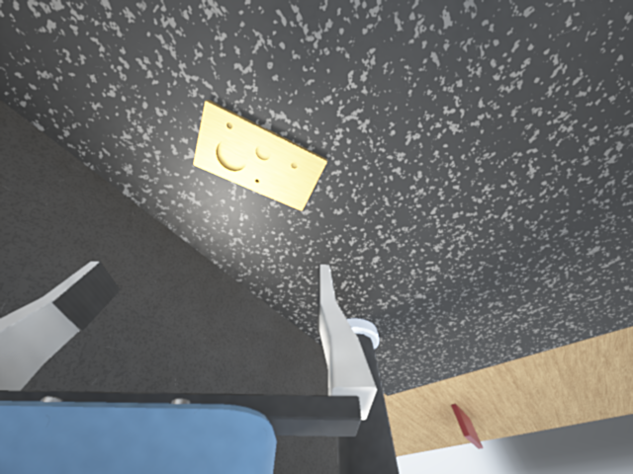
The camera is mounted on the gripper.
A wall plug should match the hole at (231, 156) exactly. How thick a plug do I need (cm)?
3 cm
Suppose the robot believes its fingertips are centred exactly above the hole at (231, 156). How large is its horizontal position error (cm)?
4 cm
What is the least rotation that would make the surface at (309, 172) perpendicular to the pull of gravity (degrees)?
0°
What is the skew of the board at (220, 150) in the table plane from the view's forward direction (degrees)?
64°
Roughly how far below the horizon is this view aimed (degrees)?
56°
